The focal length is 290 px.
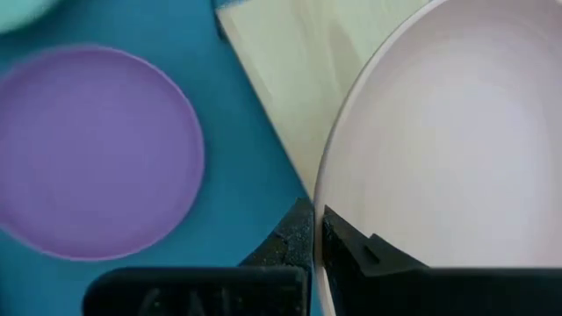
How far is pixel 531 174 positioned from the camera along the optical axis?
140 mm

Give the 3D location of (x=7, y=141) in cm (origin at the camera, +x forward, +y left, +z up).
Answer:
(26.2, 25.7, 1.7)

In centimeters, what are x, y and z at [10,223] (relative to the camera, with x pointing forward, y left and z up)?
(25.9, 25.1, -5.9)

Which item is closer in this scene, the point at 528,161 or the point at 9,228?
the point at 528,161

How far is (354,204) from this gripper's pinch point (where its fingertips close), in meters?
0.022

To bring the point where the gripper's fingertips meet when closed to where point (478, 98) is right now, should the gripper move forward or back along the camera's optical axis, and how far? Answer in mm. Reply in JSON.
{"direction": "forward", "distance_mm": 20}

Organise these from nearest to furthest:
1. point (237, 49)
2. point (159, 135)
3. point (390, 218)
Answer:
point (390, 218) < point (237, 49) < point (159, 135)

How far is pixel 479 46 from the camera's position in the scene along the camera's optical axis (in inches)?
4.82

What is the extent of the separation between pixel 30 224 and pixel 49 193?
0.034m

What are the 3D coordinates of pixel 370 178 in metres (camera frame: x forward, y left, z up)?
(0.121, -0.037, -0.008)

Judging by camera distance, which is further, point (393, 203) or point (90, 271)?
point (90, 271)

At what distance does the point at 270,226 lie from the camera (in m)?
0.303

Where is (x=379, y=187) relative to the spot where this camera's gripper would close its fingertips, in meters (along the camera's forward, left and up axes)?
(0.014, -0.032, 0.006)

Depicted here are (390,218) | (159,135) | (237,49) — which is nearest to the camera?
(390,218)

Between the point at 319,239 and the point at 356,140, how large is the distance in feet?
0.151

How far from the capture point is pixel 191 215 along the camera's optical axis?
291mm

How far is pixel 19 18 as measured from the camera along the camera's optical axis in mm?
251

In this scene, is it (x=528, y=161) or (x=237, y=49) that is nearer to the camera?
(x=528, y=161)

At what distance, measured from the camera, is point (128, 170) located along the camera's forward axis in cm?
28.0

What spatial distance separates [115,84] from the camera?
277 millimetres

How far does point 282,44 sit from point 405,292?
0.251m

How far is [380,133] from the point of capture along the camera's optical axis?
0.120m

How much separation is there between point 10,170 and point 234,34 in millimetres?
245

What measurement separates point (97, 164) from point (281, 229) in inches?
10.52

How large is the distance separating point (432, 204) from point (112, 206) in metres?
0.280

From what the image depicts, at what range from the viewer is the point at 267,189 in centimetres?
30.2

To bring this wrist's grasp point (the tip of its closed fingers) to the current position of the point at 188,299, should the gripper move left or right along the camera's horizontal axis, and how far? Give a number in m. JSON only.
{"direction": "left", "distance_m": 0.023}
